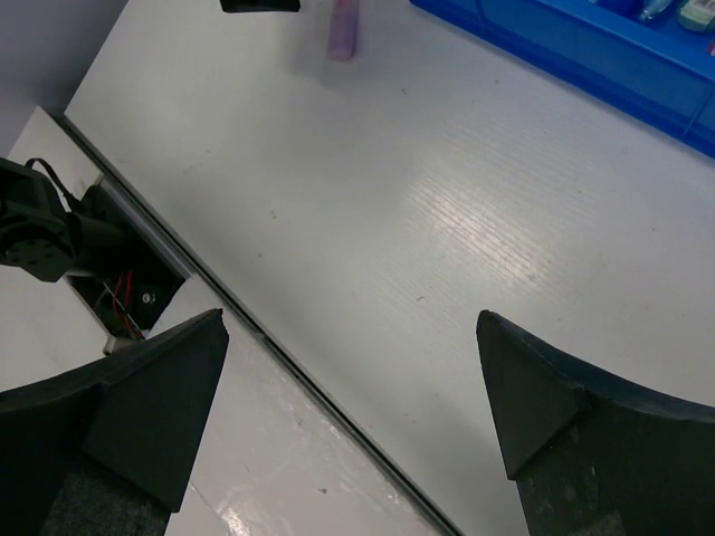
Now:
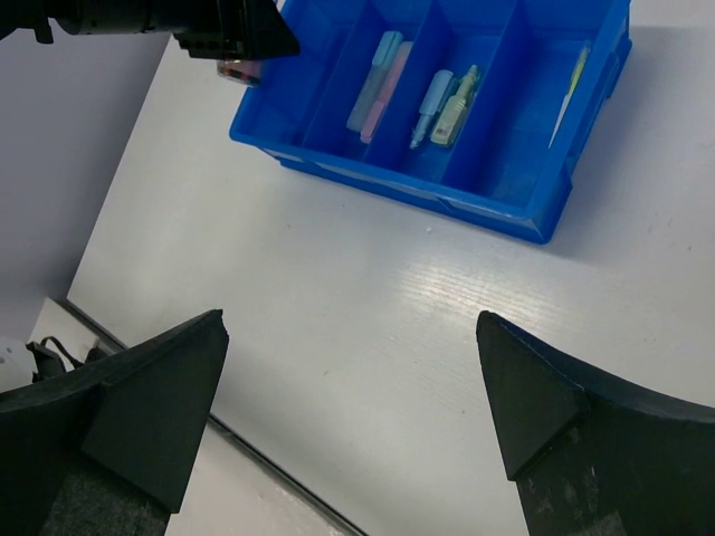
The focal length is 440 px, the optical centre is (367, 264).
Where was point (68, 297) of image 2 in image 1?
[66, 113]
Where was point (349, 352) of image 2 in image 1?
[461, 281]
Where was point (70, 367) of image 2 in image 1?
[64, 202]
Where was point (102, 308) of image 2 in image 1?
[111, 138]
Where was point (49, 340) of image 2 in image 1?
[38, 162]
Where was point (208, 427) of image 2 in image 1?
[238, 321]
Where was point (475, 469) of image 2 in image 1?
hidden
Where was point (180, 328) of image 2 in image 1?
on the gripper
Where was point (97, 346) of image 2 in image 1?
[99, 184]
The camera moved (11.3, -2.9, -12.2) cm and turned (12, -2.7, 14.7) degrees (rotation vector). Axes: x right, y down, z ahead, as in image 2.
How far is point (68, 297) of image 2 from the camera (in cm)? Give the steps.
Same point in image 1: (66, 113)
Lens distortion: small
With the camera's turn undone = (66, 113) rotated by (-12, 2.7, -14.7) degrees = (89, 285)
Disparity in x = 89 - 68 = 21 px
Pixels from centre = 89 - 367 = -278 px
Depth = (focal length × move right - pixels from centre × move ahead) / disparity = (440 × 11.3 - (-278) × (-12.2)) / 21 = (4972 - 3391.6) / 21 = 1580.4 / 21 = 75.3 cm
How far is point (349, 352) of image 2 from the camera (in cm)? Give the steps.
Same point in image 1: (461, 281)
Lens distortion: small
With the camera's turn undone = (461, 281) rotated by (-12, 2.7, -14.7) degrees = (499, 347)
Disparity in x = 499 - 349 = 150 px
Pixels from centre = 499 - 367 = 132 px
Depth = (focal length × move right - pixels from centre × move ahead) / disparity = (440 × 11.3 - 132 × (-12.2)) / 150 = (4972 - (-1610.4)) / 150 = 6582.4 / 150 = 43.9 cm
